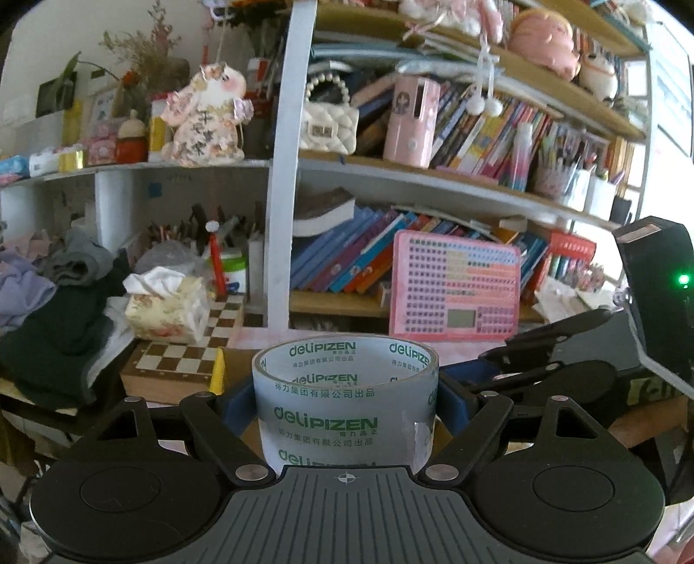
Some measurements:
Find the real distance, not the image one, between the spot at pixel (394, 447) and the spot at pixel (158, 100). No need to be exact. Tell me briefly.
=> roughly 67 centimetres
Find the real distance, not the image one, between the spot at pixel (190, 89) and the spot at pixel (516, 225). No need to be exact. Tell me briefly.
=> roughly 81 centimetres
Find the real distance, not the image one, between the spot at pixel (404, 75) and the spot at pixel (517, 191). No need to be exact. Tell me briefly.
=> roughly 33 centimetres
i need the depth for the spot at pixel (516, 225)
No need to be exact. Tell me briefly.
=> Looks like 76 centimetres.
